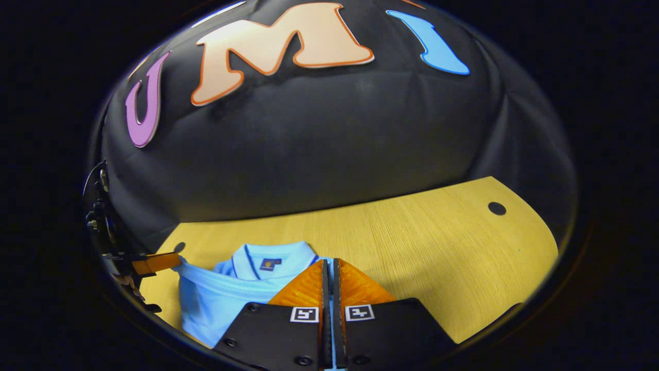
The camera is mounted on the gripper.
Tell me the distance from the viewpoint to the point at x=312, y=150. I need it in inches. 11.5 inches.
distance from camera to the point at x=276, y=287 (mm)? 193 millimetres.
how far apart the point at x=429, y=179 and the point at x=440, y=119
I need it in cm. 16.2 centimetres.
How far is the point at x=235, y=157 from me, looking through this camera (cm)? 28.3 centimetres.
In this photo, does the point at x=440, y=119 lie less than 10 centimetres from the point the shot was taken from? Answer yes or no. No.
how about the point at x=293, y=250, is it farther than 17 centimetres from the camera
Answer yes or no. Yes.
